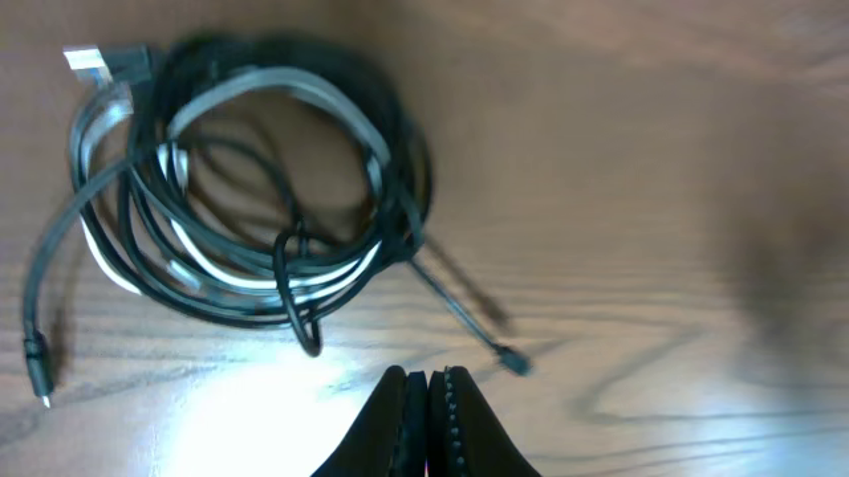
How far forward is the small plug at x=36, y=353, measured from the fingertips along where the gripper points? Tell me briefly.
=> Approximately 0.070 m.
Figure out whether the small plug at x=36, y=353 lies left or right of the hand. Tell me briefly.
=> Going by the photo, left.
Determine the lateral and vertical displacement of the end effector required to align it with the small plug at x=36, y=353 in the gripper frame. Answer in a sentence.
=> The gripper should go 0.165 m left and 0.051 m down.
